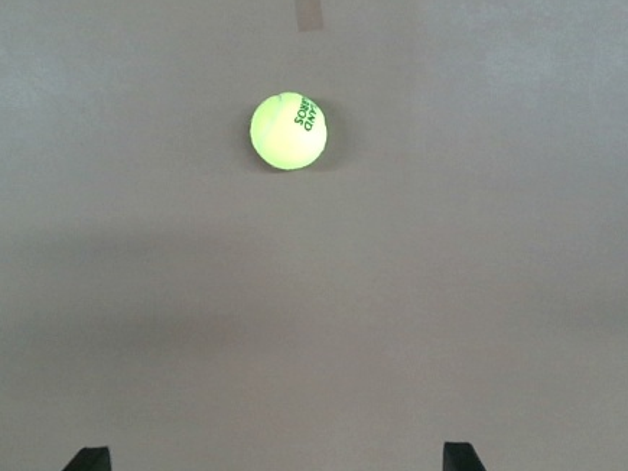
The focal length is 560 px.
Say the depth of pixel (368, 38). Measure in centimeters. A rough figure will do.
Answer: 51 centimeters from the camera.
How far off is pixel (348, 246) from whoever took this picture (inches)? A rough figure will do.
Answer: About 22 inches.
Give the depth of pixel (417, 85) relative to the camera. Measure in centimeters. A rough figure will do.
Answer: I'd say 52 centimeters.
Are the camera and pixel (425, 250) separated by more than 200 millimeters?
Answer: Yes.
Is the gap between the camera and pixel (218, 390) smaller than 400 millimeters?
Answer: No.
